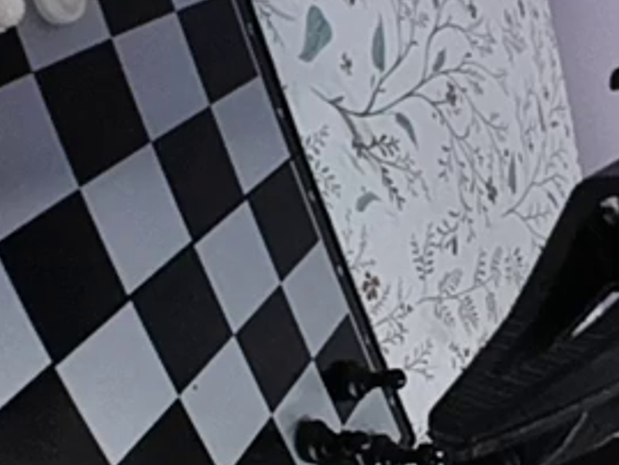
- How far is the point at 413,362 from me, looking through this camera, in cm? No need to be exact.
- I'd say 38 cm.
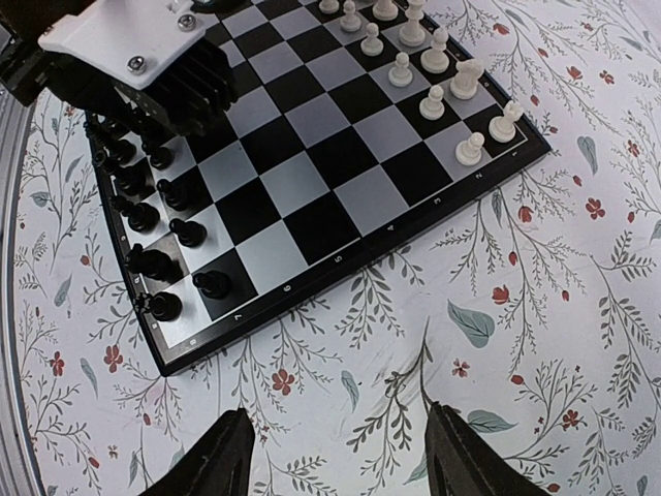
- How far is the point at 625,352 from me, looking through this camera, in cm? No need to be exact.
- I'd say 17 cm.
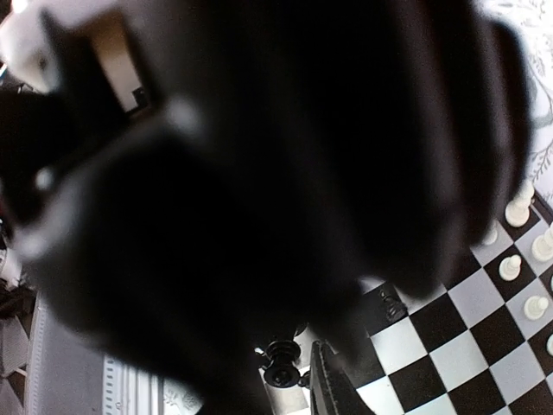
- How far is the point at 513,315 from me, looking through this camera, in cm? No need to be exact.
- I'd say 14 cm.
